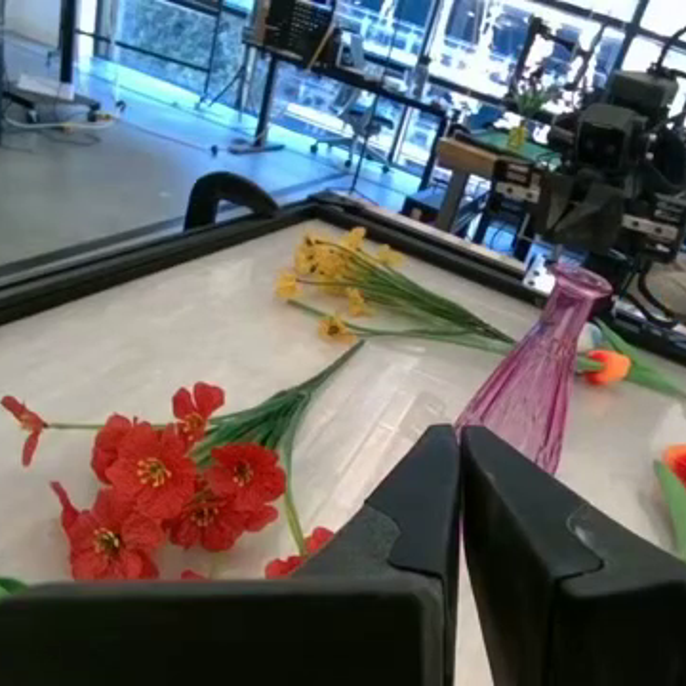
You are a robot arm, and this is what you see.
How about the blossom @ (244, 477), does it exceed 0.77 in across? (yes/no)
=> yes
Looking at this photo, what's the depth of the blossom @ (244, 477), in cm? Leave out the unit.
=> 28.1
